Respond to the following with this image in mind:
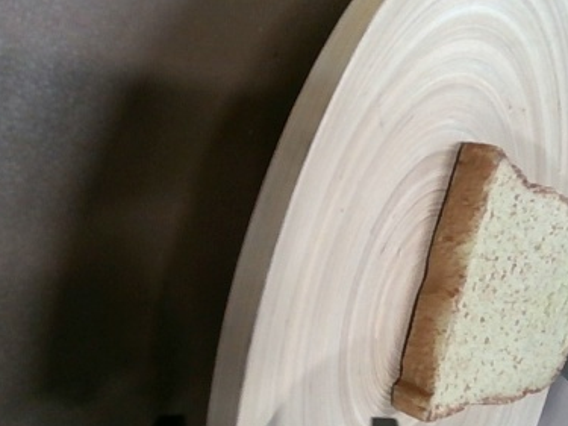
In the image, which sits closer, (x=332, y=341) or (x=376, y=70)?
(x=376, y=70)

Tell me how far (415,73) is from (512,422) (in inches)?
9.20

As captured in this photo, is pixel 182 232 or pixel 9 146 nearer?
pixel 9 146

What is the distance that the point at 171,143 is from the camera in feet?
0.479

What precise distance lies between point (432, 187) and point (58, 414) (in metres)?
0.158

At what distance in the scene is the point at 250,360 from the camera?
11.4 centimetres

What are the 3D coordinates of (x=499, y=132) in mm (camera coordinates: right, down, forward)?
(97, -36, 262)

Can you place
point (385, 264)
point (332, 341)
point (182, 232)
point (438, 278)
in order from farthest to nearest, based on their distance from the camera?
1. point (438, 278)
2. point (385, 264)
3. point (332, 341)
4. point (182, 232)

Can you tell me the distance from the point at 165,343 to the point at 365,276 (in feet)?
0.257

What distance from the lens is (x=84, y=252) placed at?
0.132 m

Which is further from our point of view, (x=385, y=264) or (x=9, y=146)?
(x=385, y=264)

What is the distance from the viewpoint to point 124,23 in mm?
132

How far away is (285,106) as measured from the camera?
177mm

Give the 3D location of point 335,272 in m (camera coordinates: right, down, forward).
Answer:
(0.016, 0.019, 0.184)

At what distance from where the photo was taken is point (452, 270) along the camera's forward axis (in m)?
0.233

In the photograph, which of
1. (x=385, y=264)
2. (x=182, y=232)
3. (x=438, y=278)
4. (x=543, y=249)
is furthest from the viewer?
(x=543, y=249)

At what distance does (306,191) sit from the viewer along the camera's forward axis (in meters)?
0.118

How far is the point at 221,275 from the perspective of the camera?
0.546 ft

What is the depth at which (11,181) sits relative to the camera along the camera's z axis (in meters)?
0.117

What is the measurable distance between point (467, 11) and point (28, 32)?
14.3cm

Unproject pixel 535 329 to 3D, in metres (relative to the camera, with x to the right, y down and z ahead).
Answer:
(0.130, 0.060, 0.293)

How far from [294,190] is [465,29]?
0.125m
